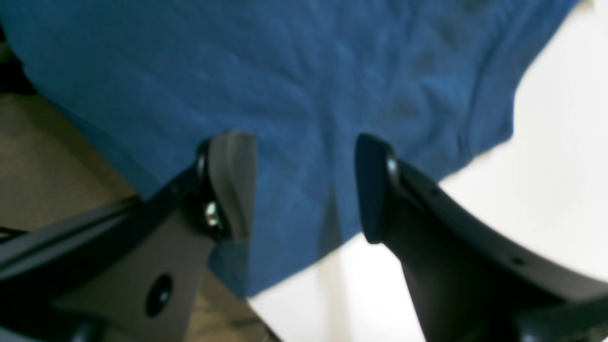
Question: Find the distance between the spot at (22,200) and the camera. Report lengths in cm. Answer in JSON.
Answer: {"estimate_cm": 79.6}

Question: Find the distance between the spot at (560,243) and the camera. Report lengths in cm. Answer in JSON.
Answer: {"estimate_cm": 17.5}

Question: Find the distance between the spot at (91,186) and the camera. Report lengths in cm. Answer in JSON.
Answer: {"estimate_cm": 81.9}

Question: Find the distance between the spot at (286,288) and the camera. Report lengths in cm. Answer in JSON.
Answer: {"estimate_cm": 16.8}

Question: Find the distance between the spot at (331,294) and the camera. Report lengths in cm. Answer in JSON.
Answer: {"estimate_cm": 17.0}

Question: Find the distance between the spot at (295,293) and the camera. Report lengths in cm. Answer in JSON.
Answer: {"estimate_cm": 16.9}

